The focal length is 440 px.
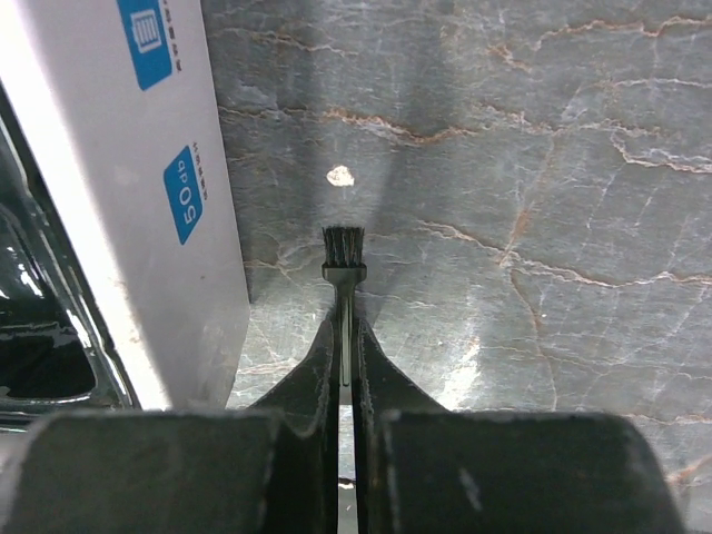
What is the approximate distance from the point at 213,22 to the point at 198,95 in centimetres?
1.8

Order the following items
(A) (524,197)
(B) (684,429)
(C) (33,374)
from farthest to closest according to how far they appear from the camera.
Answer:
(B) (684,429)
(A) (524,197)
(C) (33,374)

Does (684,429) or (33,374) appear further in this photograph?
(684,429)

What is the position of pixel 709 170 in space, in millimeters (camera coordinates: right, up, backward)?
(94, 26, -114)

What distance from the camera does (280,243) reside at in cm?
13.2

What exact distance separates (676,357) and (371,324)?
111 mm

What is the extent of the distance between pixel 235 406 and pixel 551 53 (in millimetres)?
163

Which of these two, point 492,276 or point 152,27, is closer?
point 152,27

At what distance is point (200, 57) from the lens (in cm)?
9.5

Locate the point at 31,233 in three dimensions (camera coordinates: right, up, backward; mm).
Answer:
(-47, 5, -62)

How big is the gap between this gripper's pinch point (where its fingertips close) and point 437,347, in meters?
0.03

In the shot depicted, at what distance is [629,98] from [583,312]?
0.07 metres

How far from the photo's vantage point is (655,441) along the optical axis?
183 mm

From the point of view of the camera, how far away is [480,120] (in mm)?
109

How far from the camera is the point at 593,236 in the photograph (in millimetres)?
127

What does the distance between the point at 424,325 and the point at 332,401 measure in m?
0.07

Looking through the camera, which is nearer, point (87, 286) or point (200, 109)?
point (87, 286)

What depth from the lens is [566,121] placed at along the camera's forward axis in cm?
10.8

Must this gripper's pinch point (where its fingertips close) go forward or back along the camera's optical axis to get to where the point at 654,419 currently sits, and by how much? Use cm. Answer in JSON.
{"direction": "forward", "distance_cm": 2.6}

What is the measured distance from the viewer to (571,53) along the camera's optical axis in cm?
9.9

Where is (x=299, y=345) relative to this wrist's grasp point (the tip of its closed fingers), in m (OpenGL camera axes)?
(-0.018, -0.007, -0.008)

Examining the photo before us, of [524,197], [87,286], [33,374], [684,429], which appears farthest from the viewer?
[684,429]

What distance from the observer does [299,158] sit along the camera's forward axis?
0.12 metres

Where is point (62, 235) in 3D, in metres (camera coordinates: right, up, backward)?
(-0.042, 0.005, -0.062)

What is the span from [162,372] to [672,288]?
14.9 cm

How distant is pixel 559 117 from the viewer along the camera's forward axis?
107mm

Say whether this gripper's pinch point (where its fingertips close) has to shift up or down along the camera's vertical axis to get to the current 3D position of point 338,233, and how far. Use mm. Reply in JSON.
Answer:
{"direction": "up", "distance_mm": 31}
